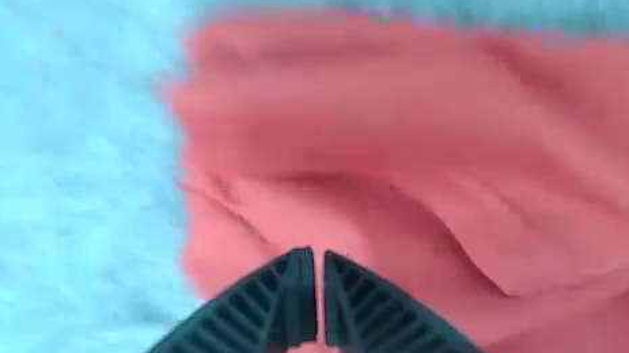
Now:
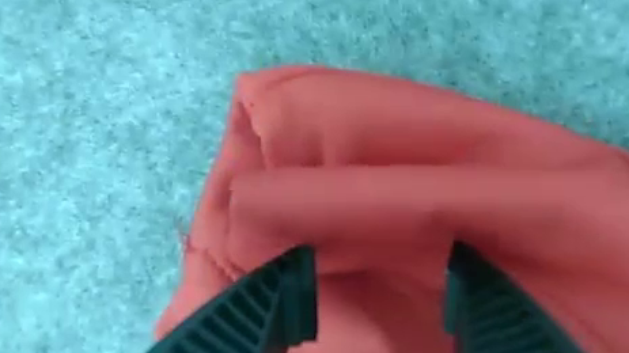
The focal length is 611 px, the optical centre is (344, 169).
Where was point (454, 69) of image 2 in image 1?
out of view
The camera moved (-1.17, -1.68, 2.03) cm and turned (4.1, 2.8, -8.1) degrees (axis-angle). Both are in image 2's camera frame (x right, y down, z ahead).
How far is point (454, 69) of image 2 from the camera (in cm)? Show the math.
Match in image 1: out of view, so can't triangulate
Estimated depth ≈ 15.1 cm
